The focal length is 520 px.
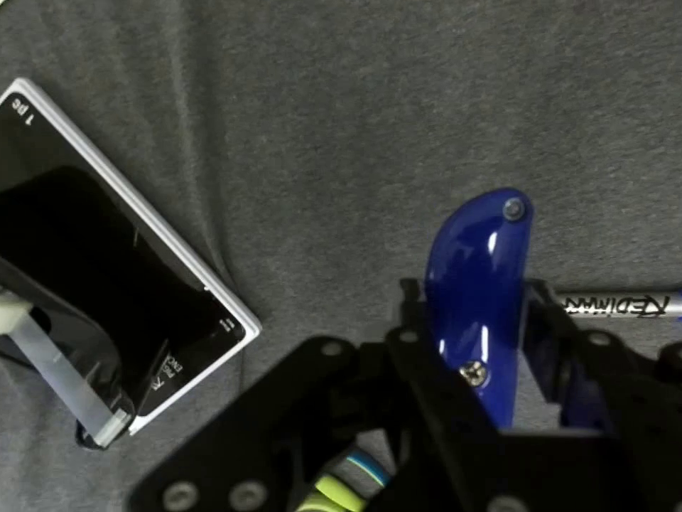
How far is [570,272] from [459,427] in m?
0.234

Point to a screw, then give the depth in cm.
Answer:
(513, 209), 15.0 cm

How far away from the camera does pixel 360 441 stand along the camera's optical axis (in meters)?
0.348

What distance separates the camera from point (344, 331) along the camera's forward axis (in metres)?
0.326

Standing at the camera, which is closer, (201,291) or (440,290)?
(440,290)

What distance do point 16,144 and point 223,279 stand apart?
134 mm

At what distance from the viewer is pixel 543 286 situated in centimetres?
15.6

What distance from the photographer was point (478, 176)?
0.934ft

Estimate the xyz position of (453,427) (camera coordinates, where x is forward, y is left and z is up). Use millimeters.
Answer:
(86, -19, -29)

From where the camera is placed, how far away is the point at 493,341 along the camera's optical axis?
154 millimetres

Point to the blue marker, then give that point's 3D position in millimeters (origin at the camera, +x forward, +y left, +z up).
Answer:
(659, 304), at (269, -172, -26)

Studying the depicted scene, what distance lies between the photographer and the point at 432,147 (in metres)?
0.285

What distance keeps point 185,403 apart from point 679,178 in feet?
1.088

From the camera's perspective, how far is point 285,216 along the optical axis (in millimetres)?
311

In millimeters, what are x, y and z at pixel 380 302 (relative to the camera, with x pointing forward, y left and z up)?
(317, -24, -29)

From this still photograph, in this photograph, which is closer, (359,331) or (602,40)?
(602,40)

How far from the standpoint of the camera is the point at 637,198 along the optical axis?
10.72 inches

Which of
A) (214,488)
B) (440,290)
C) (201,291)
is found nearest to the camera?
(214,488)
